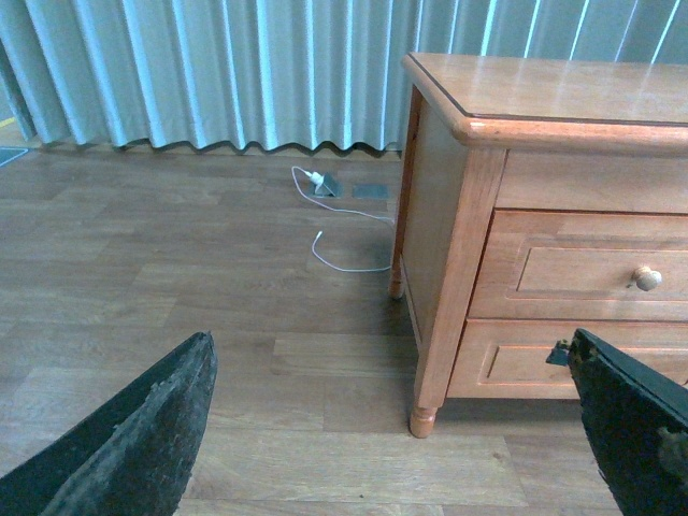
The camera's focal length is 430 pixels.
Seen from the camera, the spot at [189, 493] lies at a depth of 59.7 cm.
The camera is separated from the spot at [119, 492] by 6.8 cm.
The nearer to the camera, of the spot at [162, 168] and the spot at [344, 486], is the spot at [344, 486].
Measured from the camera, the spot at [590, 384] is 9.0 cm away.
From the lens, the spot at [590, 119] is about 38.4 cm away.
The range from the camera to the spot at [296, 55] is 153.5 cm.
